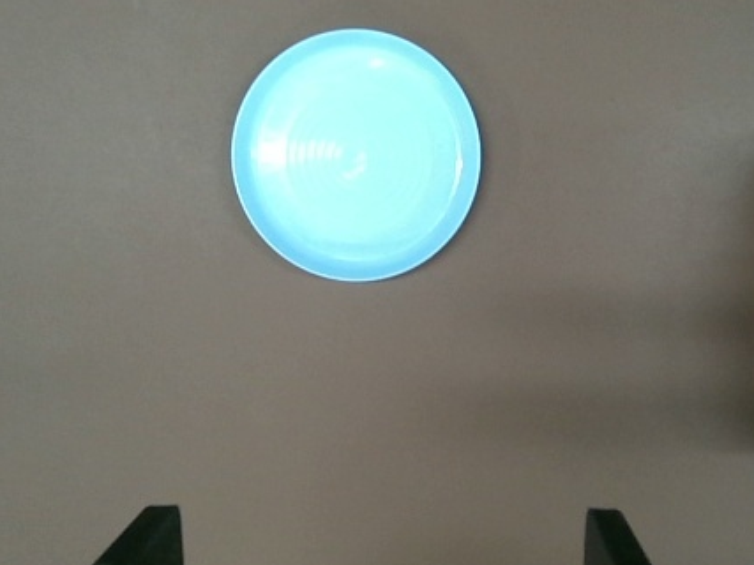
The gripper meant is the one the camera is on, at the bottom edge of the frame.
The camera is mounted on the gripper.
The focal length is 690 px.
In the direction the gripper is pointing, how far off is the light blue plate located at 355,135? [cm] That'd be 36.6cm.
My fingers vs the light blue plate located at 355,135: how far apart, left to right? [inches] For the light blue plate located at 355,135: 1.7in left.
